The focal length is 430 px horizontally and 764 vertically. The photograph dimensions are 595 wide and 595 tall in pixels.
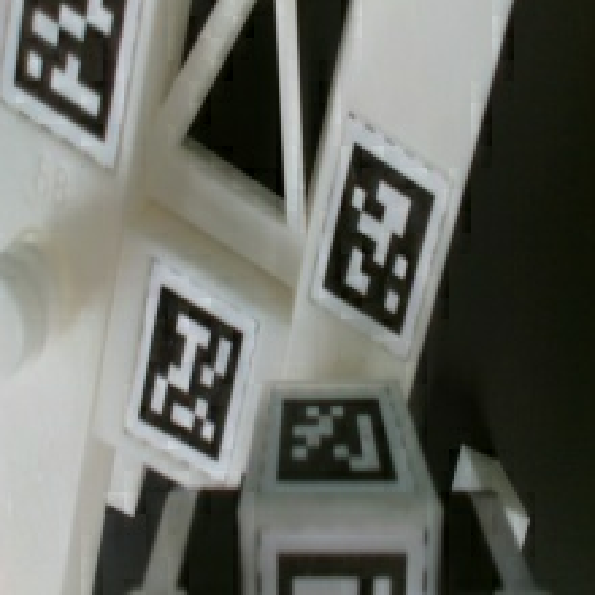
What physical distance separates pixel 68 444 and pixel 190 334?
0.105 ft

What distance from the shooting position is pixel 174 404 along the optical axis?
0.101 metres

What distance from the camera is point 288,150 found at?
0.102 metres

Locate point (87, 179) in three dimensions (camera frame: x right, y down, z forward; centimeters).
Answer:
(-4.5, -1.4, 9.3)

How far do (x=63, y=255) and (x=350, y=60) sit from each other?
67 mm

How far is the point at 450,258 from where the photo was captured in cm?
19.9

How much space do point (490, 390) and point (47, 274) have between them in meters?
0.192

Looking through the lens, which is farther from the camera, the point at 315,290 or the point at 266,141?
the point at 266,141

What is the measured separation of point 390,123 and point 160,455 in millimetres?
69

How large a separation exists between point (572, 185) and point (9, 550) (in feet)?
0.737

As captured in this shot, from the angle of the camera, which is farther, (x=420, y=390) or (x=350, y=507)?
(x=420, y=390)

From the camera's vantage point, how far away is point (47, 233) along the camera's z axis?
94 millimetres

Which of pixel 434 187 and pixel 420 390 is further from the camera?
pixel 420 390

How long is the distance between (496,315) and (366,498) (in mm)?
166

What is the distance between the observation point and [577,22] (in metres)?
0.184

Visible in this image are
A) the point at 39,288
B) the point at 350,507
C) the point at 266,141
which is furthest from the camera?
the point at 266,141

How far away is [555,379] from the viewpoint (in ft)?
0.687

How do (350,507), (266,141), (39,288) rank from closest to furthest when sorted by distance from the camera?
(350,507), (39,288), (266,141)

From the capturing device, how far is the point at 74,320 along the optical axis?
97mm

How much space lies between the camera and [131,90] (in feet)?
0.298

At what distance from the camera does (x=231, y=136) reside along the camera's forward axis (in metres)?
0.190

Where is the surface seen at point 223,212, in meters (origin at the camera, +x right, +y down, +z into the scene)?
(-0.018, -0.012, 0.103)

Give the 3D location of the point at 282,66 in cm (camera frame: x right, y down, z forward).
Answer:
(-0.3, -3.0, 9.9)
